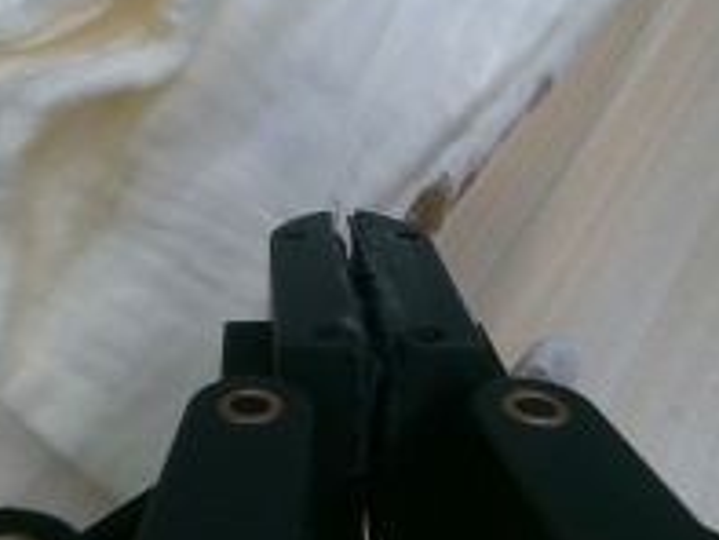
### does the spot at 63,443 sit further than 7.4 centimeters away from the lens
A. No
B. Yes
B

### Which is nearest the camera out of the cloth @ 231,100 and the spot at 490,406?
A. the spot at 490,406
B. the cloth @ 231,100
A

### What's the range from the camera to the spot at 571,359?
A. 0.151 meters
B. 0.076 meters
A

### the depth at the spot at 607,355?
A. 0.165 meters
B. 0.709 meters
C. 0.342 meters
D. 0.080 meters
A

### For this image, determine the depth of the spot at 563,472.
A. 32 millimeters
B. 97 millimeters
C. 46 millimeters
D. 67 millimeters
D

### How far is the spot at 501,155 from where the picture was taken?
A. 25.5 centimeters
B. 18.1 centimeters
B

